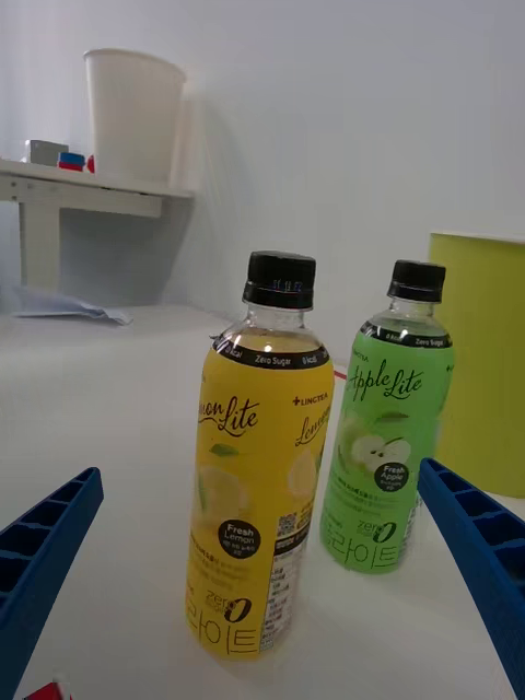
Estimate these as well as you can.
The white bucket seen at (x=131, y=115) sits 35 inches from the camera.
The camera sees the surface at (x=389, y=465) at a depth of 10 inches.
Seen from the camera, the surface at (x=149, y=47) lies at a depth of 38 inches.
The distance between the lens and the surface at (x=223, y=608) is 8 inches.
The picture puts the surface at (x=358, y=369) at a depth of 10 inches.
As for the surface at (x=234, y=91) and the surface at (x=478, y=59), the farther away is the surface at (x=234, y=91).
